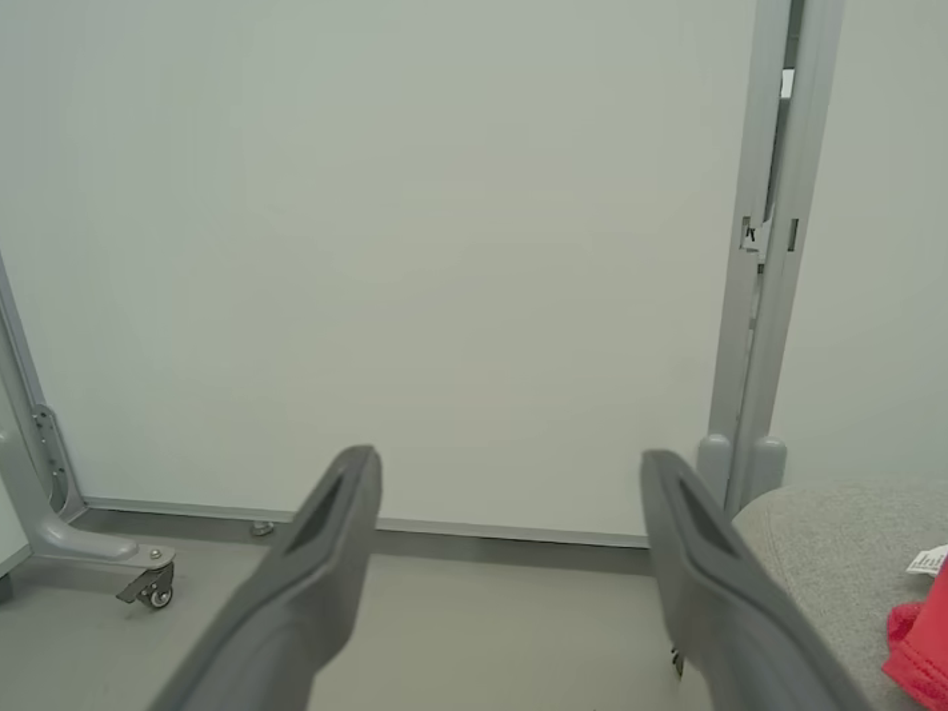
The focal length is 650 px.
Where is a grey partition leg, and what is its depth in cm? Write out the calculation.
Location: (63, 543)
Edge pixels: (3, 479), (170, 600)
Size in pixels = sqrt((170 - 3)^2 + (600 - 479)^2) = 206 px
Actual size ≈ 27.4 cm
Depth = focal length * actual size / size in pixels = 650 * 27.4 / 206 = 86.5 cm
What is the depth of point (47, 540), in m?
0.90
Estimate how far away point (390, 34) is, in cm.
70.3
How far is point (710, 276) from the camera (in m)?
0.75
